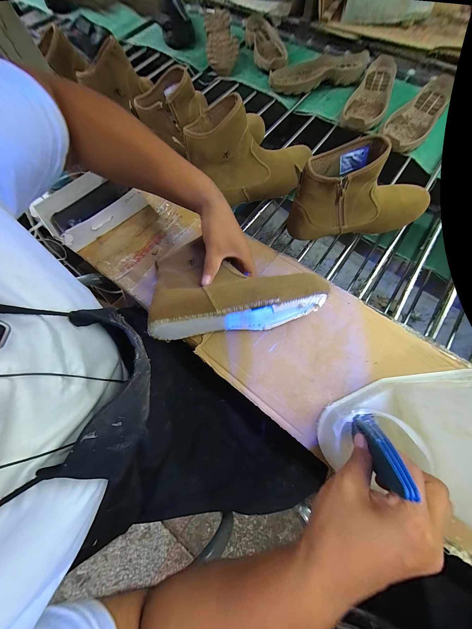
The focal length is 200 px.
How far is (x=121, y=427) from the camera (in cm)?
22.9

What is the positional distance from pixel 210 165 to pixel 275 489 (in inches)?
25.14

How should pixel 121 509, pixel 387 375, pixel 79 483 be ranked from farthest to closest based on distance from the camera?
pixel 121 509
pixel 387 375
pixel 79 483

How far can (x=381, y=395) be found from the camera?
262mm

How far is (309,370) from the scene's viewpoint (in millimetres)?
317

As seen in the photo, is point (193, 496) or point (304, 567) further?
point (193, 496)

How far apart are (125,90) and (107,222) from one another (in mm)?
326

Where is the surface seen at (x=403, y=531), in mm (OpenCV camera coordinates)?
(119, 154, 142)

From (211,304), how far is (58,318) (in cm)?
15.9

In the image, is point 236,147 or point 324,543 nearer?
point 324,543

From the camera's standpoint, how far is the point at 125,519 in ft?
1.13

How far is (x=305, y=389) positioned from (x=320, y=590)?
0.618ft

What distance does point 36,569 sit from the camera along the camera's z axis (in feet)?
0.50

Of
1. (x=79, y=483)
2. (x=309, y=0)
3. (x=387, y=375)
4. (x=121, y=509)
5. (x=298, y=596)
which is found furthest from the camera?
(x=309, y=0)

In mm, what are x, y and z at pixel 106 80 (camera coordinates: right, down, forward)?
(-290, -525, 451)

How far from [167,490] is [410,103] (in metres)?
1.06

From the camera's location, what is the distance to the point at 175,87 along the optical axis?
0.39 metres

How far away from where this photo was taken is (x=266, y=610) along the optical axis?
0.506ft

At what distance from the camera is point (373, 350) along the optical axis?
1.048 ft

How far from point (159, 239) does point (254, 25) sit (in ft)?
2.78

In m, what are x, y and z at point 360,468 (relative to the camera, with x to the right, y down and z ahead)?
(0.115, 0.142, 0.185)

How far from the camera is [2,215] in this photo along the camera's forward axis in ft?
0.53
